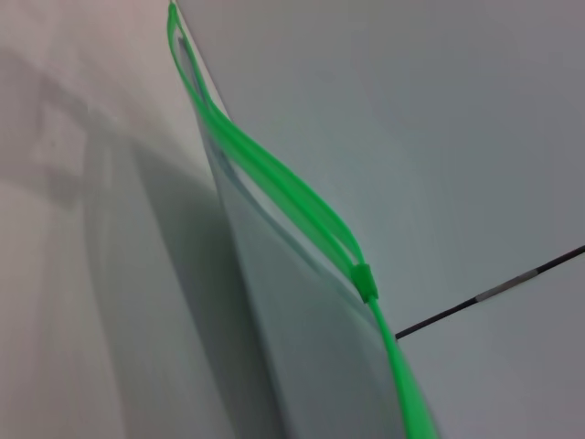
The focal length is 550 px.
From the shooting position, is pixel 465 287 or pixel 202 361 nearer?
pixel 202 361

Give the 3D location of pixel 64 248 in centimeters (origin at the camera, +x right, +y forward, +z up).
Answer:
(-12.0, 28.6, -1.4)

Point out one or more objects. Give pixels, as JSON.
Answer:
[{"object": "slider", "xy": [365, 283]}]

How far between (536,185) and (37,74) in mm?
329

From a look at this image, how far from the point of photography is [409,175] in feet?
1.411

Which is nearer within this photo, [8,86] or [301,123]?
[8,86]

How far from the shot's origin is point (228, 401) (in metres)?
0.327

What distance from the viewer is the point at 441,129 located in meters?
0.416

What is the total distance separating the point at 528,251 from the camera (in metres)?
0.386

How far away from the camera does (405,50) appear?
1.413 feet

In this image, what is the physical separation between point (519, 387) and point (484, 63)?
0.230 metres

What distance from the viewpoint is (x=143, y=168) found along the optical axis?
372 millimetres

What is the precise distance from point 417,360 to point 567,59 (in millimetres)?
241

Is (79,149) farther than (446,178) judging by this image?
No

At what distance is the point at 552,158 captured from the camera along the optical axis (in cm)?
37.7

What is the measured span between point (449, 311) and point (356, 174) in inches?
5.18

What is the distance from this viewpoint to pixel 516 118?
0.388 m

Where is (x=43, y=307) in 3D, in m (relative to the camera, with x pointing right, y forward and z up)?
(-0.118, 0.260, -0.040)
